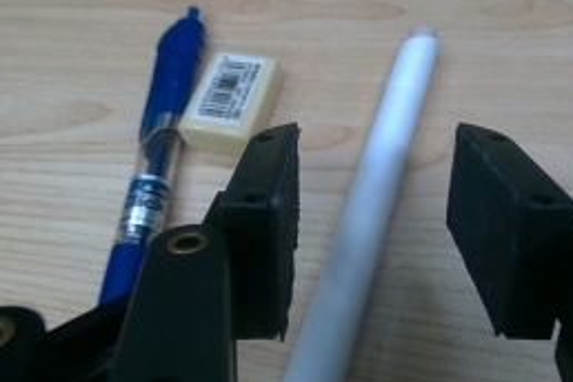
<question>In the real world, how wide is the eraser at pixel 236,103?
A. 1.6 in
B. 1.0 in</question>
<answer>B.</answer>
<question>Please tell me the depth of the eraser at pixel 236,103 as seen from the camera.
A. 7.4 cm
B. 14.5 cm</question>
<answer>B.</answer>
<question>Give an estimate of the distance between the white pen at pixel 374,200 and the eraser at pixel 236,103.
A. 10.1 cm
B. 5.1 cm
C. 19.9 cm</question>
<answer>B.</answer>
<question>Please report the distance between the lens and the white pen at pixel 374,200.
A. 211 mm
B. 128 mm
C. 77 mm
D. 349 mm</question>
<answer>B.</answer>
